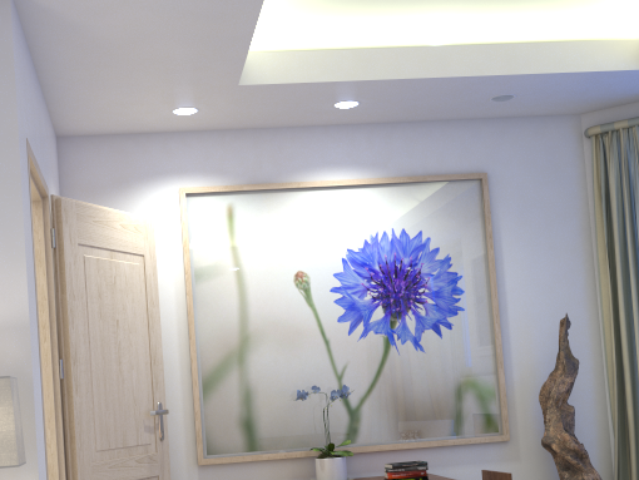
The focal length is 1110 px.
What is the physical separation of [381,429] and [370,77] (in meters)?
1.86

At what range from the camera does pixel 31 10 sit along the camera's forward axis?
4008 mm

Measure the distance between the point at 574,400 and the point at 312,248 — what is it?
1.66 m

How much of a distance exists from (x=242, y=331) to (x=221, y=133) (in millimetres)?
1067

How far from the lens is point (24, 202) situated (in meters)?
3.75

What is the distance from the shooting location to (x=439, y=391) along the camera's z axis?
595 cm

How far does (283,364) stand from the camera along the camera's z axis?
19.2 feet

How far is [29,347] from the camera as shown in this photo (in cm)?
361

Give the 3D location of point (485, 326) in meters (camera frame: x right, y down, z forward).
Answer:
(0.90, 0.47, 6.04)

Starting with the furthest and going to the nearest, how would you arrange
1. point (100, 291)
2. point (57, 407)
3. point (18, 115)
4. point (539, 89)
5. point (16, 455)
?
point (539, 89)
point (100, 291)
point (57, 407)
point (18, 115)
point (16, 455)

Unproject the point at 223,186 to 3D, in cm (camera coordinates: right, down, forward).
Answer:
(-51, -28, 591)

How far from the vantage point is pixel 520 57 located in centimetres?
541

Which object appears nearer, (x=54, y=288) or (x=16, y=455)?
(x=16, y=455)

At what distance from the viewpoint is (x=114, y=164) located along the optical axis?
19.2 feet

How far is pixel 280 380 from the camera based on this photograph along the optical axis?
582 cm

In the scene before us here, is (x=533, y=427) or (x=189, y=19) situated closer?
(x=189, y=19)

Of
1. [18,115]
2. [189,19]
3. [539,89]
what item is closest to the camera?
[18,115]

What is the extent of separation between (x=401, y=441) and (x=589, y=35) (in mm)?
2269

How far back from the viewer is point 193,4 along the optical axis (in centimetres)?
409

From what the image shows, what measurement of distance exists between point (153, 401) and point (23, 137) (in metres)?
1.98

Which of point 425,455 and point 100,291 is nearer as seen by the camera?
point 100,291

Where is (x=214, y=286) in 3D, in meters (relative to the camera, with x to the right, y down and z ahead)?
(-0.55, 0.25, 5.84)

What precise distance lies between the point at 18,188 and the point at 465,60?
2477 mm
